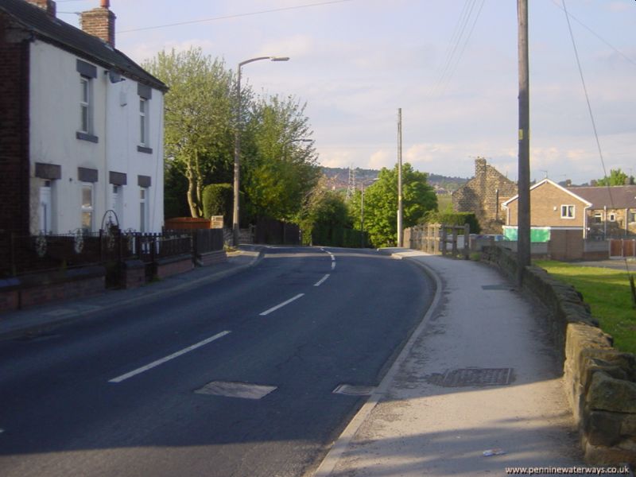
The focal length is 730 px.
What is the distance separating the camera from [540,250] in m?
46.4

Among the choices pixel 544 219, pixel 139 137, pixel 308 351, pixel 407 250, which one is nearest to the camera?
pixel 308 351

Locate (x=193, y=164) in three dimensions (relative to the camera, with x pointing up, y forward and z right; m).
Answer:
(4.14, 40.78, -7.00)

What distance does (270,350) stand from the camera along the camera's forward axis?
1102cm

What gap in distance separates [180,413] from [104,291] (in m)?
10.6

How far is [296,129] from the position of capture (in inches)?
2119

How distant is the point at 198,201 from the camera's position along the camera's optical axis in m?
42.6

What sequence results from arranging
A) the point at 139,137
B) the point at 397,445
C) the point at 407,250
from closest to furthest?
the point at 397,445, the point at 139,137, the point at 407,250

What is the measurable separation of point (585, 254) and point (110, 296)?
40.3 meters

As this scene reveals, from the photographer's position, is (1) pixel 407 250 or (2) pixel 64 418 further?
(1) pixel 407 250

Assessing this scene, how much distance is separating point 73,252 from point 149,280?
3.52m

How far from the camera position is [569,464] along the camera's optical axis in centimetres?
568

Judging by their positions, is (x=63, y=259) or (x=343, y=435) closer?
(x=343, y=435)

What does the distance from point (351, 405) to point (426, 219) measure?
6198 centimetres

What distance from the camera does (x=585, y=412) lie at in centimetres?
585

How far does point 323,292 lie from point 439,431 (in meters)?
11.9

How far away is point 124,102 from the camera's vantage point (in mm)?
22828

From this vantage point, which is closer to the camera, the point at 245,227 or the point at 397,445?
the point at 397,445

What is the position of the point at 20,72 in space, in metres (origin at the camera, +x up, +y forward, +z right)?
(4.03, 17.62, -7.24)

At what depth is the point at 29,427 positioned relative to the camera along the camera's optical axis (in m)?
6.91

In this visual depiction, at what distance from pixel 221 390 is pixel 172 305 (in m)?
7.97

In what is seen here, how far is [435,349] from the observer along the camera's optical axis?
35.9 ft

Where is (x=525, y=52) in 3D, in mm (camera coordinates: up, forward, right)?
(4640, 18047, 5174)
